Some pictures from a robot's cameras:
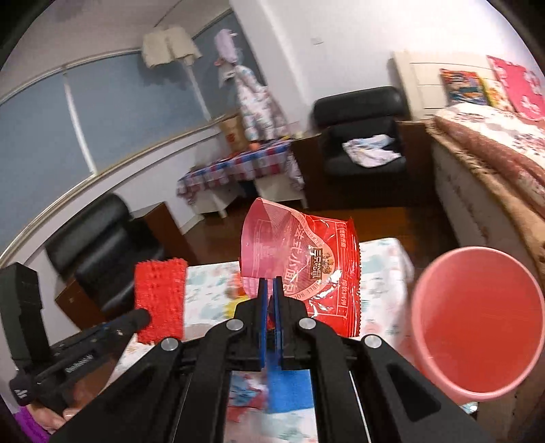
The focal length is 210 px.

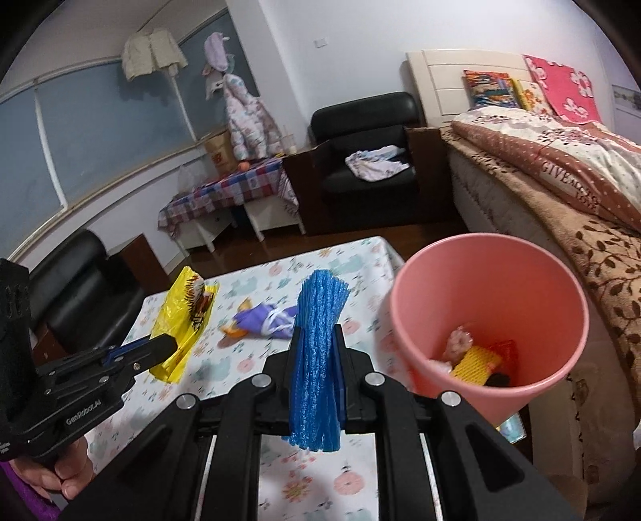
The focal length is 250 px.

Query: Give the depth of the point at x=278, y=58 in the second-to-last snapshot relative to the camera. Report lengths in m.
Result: ~1.44 m
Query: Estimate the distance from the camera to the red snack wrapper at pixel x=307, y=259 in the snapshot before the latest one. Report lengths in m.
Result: ~0.13 m
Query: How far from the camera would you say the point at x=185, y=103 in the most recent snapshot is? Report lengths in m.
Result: ~1.91 m
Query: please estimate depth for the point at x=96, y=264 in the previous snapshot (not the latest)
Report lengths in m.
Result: ~1.08 m
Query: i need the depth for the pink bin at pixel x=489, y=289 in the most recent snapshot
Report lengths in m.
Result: ~0.29 m
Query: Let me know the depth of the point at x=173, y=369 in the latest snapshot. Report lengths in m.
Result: ~0.15 m
